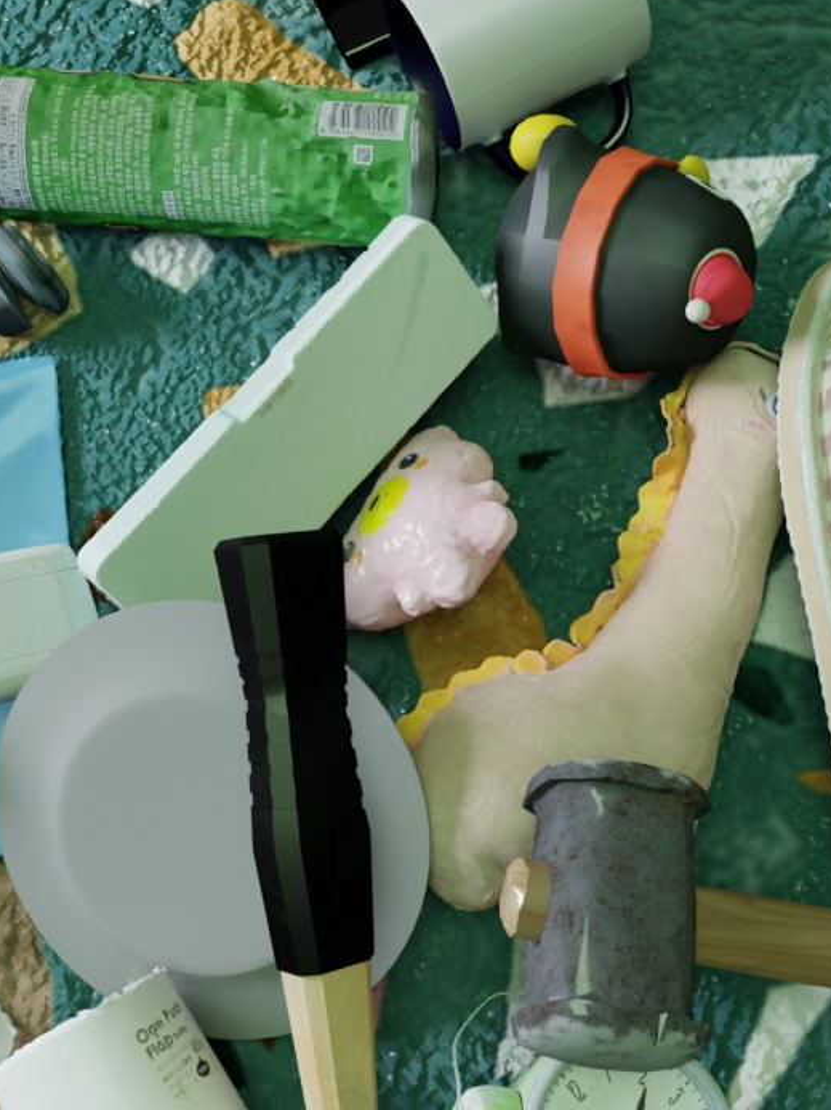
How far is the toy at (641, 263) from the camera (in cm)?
60.9
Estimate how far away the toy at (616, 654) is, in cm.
59.2
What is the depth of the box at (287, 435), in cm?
62.4
